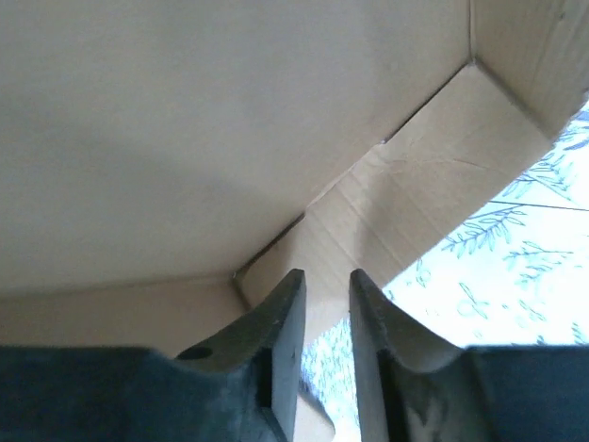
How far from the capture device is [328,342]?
0.239 m

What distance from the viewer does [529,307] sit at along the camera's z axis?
0.621 ft

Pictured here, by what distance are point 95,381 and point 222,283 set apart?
0.642ft

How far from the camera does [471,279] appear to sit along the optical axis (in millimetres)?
202

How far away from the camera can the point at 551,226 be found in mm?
185

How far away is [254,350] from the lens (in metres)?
0.076

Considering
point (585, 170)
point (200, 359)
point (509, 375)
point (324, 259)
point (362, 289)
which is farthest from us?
point (324, 259)

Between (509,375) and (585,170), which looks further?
(585,170)

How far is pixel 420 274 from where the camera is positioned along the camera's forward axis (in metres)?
0.214

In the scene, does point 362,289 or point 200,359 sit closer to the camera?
point 200,359

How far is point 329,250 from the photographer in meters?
0.227

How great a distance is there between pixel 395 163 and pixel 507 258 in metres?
0.074

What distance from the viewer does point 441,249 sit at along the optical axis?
20.9 cm

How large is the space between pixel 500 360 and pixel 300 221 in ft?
0.658

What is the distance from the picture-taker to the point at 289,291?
0.116 m

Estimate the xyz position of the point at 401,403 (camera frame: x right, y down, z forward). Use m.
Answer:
(0.015, 0.025, 0.054)

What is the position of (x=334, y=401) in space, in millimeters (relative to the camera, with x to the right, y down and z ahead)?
(23, 106, 235)

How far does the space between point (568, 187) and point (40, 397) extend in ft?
0.702

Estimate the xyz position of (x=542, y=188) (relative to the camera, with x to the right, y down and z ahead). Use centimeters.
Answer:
(12.0, -1.6, 18.8)

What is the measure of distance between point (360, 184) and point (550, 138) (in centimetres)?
9.4

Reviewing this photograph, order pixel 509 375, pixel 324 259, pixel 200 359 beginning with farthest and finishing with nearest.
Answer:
pixel 324 259, pixel 200 359, pixel 509 375

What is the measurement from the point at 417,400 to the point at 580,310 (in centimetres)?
18.0

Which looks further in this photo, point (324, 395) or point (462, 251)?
point (324, 395)
